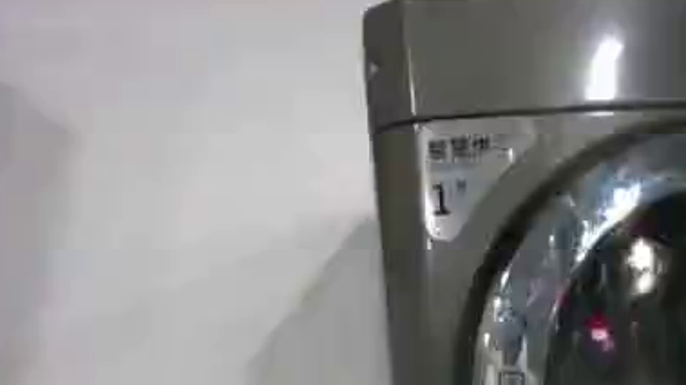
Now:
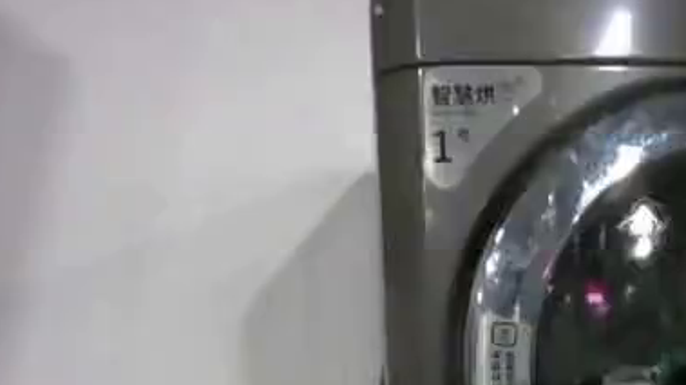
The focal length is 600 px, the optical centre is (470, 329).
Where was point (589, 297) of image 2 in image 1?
[594, 334]
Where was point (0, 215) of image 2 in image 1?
[7, 280]
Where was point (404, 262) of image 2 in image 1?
[409, 315]
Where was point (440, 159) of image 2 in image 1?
[439, 212]
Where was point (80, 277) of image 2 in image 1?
[86, 336]
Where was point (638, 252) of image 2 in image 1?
[640, 288]
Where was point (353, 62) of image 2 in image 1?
[348, 110]
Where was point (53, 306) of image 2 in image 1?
[60, 366]
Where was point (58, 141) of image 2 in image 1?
[62, 204]
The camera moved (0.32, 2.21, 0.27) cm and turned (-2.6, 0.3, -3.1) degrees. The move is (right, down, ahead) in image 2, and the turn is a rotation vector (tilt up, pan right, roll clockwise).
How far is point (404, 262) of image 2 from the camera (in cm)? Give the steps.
Same point in image 1: (409, 315)
Lens distortion: small
Without the rotation = (409, 315) rotated by (2.6, -0.3, 3.1) degrees = (407, 284)
Shift in y = 284 - 262 = 22 px
Pixels from centre = 284 - 329 = -45 px
Depth = (focal length * move down - pixels from centre * move ahead) / shift = (600 * 2.21 - (-45) * 0.27) / 22 = (1326 - (-12.15)) / 22 = 1338.15 / 22 = 60.8 cm
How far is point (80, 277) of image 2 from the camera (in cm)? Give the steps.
Same point in image 1: (86, 336)
Lens distortion: small
Without the rotation = (86, 336) rotated by (2.6, -0.3, 3.1) degrees = (82, 288)
Shift in y = 288 - 277 = 11 px
Pixels from centre = 288 - 329 = -41 px
Depth = (focal length * move down - pixels from centre * move ahead) / shift = (600 * 2.21 - (-41) * 0.27) / 11 = (1326 - (-11.07)) / 11 = 1337.07 / 11 = 121.6 cm
